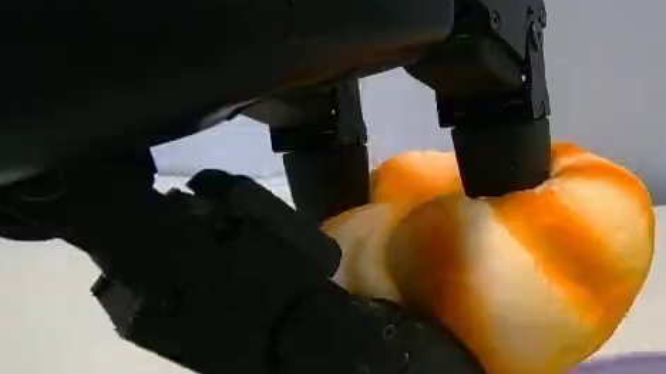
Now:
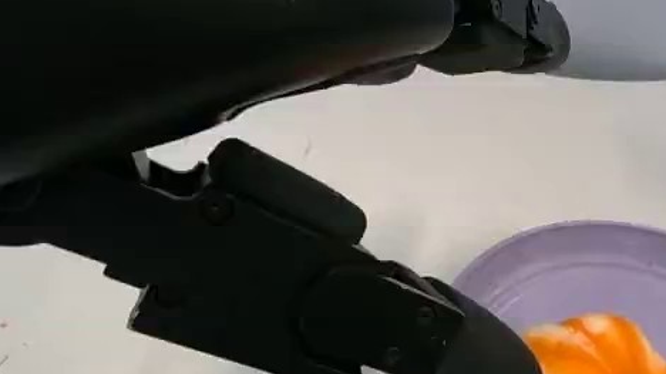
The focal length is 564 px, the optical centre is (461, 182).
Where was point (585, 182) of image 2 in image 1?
[640, 315]
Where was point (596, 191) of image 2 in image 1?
[654, 324]
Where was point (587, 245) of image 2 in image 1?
out of view
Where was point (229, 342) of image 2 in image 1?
on the gripper
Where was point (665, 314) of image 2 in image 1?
out of view
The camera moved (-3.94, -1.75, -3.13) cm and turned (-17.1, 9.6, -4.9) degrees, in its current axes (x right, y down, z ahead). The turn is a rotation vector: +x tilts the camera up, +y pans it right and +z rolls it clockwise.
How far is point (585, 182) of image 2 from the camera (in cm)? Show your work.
In image 1: (640, 315)
Lens distortion: small
Without the rotation = (640, 315) rotated by (17.1, -9.6, 4.9) degrees = (532, 152)
Parallax in x = 532 - 585 = -53 px
Pixels from centre = 532 - 461 = 71 px
Depth = (focal length · move right - pixels from centre · move ahead) / parallax = (564 · (-3.94) - 71 · (-3.13)) / (-53) = (-2222.16 - (-222.23)) / (-53) = -1999.93 / (-53) = 37.7 cm
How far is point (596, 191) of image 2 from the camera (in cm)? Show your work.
In image 1: (654, 324)
Lens distortion: small
Without the rotation = (654, 324) rotated by (17.1, -9.6, 4.9) degrees = (544, 161)
Parallax in x = 544 - 596 = -52 px
Pixels from centre = 544 - 461 = 83 px
Depth = (focal length · move right - pixels from centre · move ahead) / parallax = (564 · (-3.94) - 83 · (-3.13)) / (-52) = (-2222.16 - (-259.79)) / (-52) = -1962.37 / (-52) = 37.7 cm
